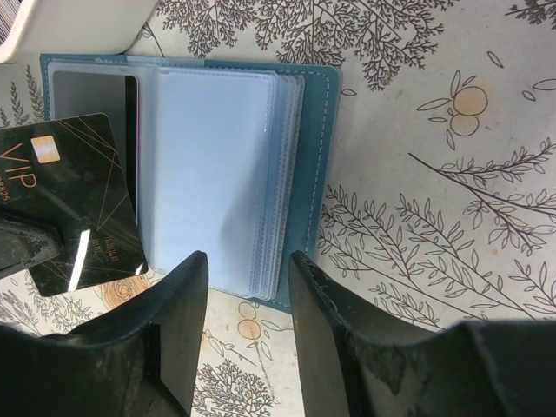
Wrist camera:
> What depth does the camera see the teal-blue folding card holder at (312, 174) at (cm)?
15.3 cm
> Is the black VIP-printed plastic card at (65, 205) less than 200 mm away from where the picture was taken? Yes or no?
Yes
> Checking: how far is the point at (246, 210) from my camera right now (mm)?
160 mm
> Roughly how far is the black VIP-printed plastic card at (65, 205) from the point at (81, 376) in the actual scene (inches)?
5.4 in
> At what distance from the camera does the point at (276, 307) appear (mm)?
176 mm
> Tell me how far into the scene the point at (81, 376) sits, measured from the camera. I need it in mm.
45 mm
